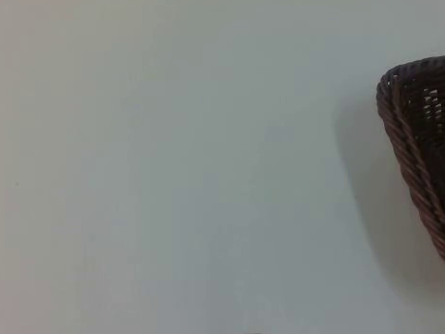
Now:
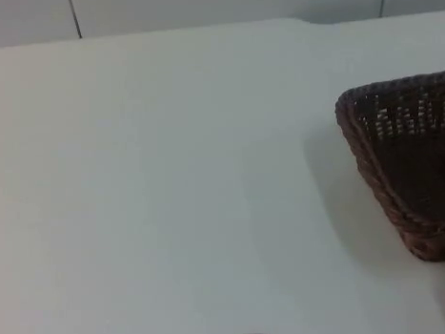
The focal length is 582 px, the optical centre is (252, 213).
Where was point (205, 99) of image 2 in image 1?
[220, 58]
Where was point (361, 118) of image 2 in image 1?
[406, 102]
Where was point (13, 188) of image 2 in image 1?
[2, 172]
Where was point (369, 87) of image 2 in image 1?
[419, 64]
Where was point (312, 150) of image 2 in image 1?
[344, 130]
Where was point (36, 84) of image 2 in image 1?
[25, 32]
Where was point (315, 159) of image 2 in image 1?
[348, 143]
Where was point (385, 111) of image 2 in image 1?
[435, 92]
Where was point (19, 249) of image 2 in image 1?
[10, 252]
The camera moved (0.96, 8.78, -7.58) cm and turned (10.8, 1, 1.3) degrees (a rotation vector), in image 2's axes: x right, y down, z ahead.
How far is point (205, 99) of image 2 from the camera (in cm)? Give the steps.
Same point in image 1: (220, 58)
Lens distortion: small
Without the rotation = (220, 58) rotated by (-10.8, -1, -1.3) degrees = (209, 172)
Parallax in y = 172 - 99 = 73 px
Pixels from centre = 172 - 213 = -41 px
Depth = (focal length * move down - pixels from centre * move ahead) / parallax = (582 * 8.78 - (-41) * (-7.58)) / 73 = (5109.96 - 310.78) / 73 = 4799.18 / 73 = 65.7 cm
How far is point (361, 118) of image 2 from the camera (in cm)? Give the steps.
Same point in image 1: (406, 102)
Lens distortion: small
Without the rotation = (406, 102) rotated by (-10.8, -1, -1.3) degrees = (391, 210)
Parallax in y = 210 - 118 = 92 px
Pixels from centre = 210 - 213 = -3 px
Depth = (focal length * move down - pixels from centre * move ahead) / parallax = (582 * 8.78 - (-3) * (-7.58)) / 92 = (5109.96 - 22.74) / 92 = 5087.22 / 92 = 55.3 cm
